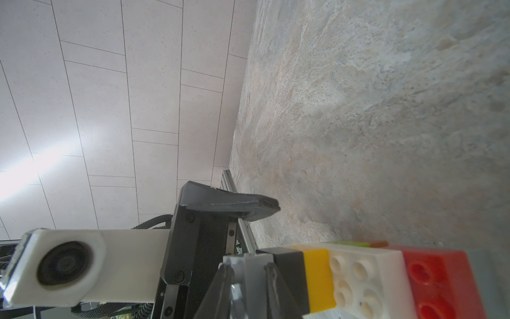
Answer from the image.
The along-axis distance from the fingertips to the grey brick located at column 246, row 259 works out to 10 mm.
